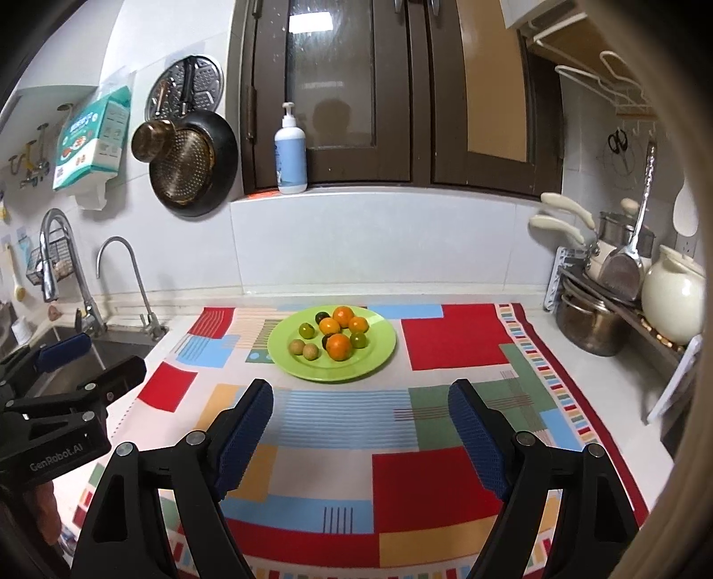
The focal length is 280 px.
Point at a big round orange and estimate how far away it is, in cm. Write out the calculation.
Position in the image: (338, 344)
Edges: (338, 333), (338, 360)
Apparent span = 360 - 333 = 27 px
Real span ~ 4.2 cm
Depth = focal length * real span / apparent span = 280 * 4.2 / 27 = 43.6 cm
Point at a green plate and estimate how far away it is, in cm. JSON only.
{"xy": [365, 360], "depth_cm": 41.9}
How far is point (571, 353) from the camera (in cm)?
41.8
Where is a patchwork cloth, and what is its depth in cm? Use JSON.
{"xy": [360, 481], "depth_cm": 25.1}
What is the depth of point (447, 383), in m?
0.384
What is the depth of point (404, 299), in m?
0.563
